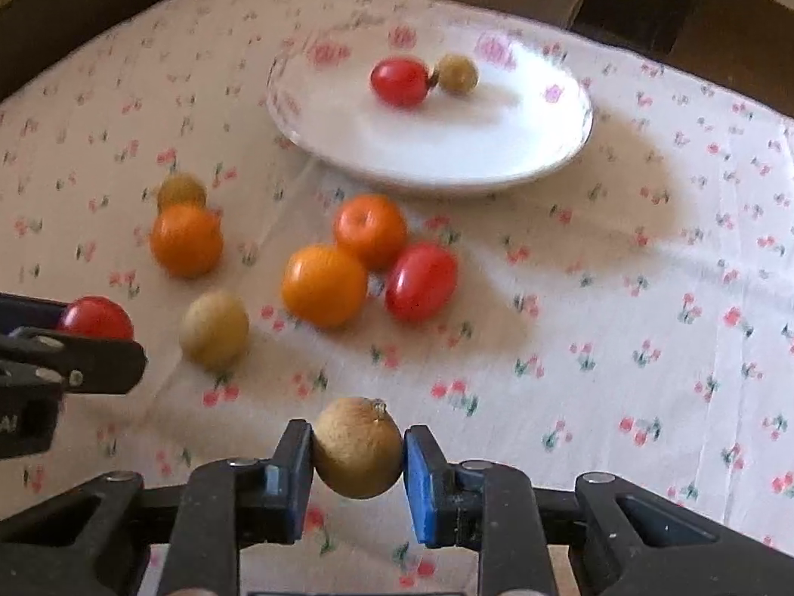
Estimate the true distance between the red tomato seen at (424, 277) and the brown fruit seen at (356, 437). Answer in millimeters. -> 107 millimeters or so.
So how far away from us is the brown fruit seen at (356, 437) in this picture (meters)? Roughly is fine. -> About 0.14 meters from the camera.
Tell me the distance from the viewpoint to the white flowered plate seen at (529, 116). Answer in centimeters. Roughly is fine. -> Its depth is about 32 centimeters.
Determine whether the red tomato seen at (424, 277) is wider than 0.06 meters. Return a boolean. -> false
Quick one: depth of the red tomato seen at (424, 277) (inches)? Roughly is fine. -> Estimated at 9 inches.
